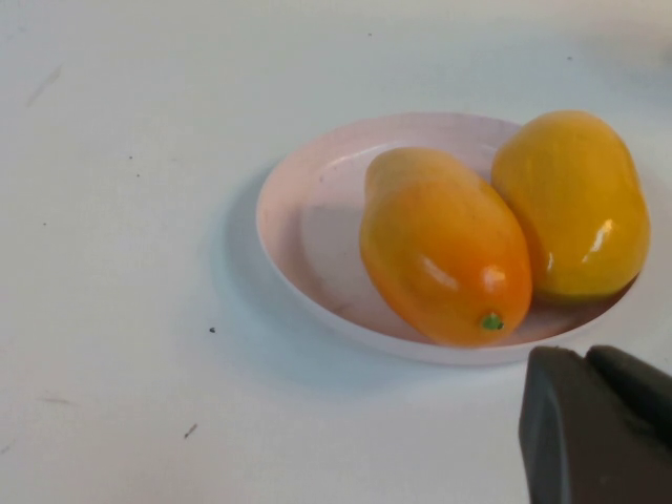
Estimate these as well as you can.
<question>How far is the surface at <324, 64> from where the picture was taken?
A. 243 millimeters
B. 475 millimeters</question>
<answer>B</answer>
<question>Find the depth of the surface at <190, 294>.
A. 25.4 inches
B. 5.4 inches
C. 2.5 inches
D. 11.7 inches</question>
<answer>D</answer>
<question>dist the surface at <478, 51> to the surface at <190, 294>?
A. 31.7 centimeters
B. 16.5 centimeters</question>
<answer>A</answer>
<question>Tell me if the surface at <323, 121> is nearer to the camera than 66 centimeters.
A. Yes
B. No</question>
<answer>A</answer>
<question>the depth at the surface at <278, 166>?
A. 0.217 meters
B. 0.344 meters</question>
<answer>B</answer>
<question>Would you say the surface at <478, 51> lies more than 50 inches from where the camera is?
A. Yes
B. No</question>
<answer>B</answer>
